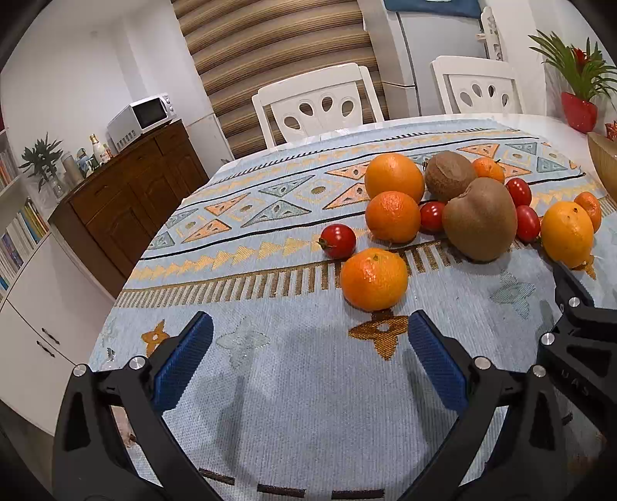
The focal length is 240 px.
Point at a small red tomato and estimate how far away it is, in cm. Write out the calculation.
Location: (337, 239)
Edge pixels: (324, 251), (353, 231)
Size in pixels = √((353 - 324)² + (251 - 231)²) = 35 px
Real size ≈ 2.8 cm
Depth = focal length × real size / size in pixels = 240 × 2.8 / 35 = 19.2 cm
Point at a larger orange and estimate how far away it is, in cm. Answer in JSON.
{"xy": [373, 277], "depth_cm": 13.7}
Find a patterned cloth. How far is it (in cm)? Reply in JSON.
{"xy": [294, 400], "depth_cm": 11.9}
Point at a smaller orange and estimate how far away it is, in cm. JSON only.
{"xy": [393, 214], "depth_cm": 16.7}
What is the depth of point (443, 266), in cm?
15.7
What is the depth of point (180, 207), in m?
0.405
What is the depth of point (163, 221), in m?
1.223
